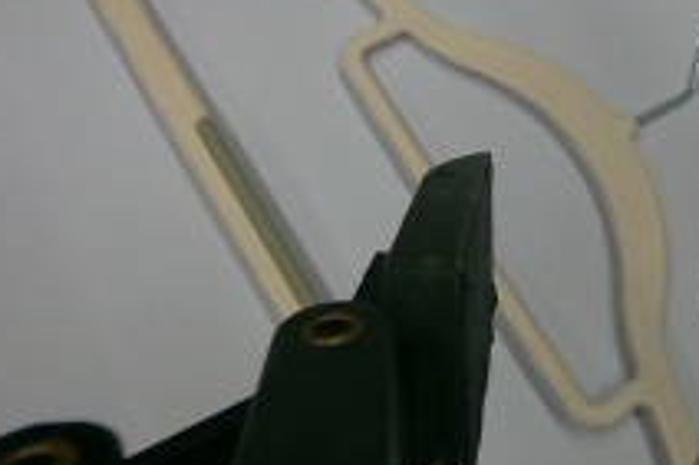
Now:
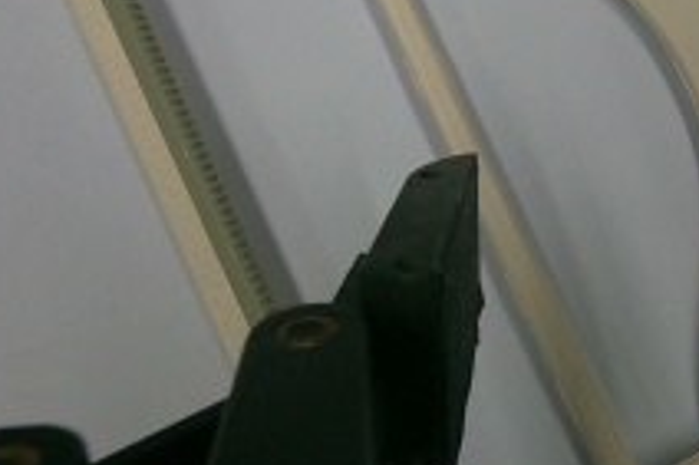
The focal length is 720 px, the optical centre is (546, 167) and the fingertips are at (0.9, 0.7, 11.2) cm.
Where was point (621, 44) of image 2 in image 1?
[536, 136]
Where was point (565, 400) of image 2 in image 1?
[530, 359]
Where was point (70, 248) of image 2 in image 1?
[191, 311]
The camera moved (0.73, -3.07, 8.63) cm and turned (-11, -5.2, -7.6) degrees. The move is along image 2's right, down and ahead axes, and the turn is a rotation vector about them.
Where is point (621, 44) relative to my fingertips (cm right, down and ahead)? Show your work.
Same point in image 1: (536, 136)
Lens distortion: small
With the camera's turn undone = (536, 136) rotated by (11, 5.2, 7.6) degrees = (616, -2)
Shift in y = -2 - 44 = -46 px
Pixels from centre = -2 - 167 = -169 px
Depth = (focal length * move down - pixels from centre * move ahead) / shift = (720 * (-3.07) - (-169) * 8.63) / (-46) = (-2210.4 - (-1458.47)) / (-46) = -751.93 / (-46) = 16.3 cm
Right of the camera = (x - centre x) * depth / focal length = (621 - 546) * 16.3 / 720 = 1.7 cm
Down from the camera = (y - centre y) * depth / focal length = (44 - 167) * 16.3 / 720 = -2.8 cm
Offset = (right, down, depth) - fingertips = (1.7, -2.8, 16.3) - (0.9, 0.7, 11.2) = (0.8, -3.5, 5.1) cm
Would closing now pinch that exact spot? no
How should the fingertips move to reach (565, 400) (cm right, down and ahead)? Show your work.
Same point in image 1: (530, 359)
Lens distortion: small
With the camera's turn undone = (530, 359) rotated by (11, 5.2, 7.6) degrees = (579, 217)
Shift in y = 217 - 400 = -183 px
Pixels from centre = 217 - 167 = 50 px
Depth = (focal length * move down - pixels from centre * move ahead) / shift = (720 * (-3.07) - 50 * 8.63) / (-183) = (-2210.4 - 431.5) / (-183) = -2641.9 / (-183) = 14.4 cm
Right of the camera = (x - centre x) * depth / focal length = (565 - 546) * 14.4 / 720 = 0.4 cm
Down from the camera = (y - centre y) * depth / focal length = (400 - 167) * 14.4 / 720 = 4.7 cm
Offset = (right, down, depth) - fingertips = (0.4, 4.7, 14.4) - (0.9, 0.7, 11.2) = (-0.5, 4.0, 3.2) cm
Would closing now pinch that exact spot? no
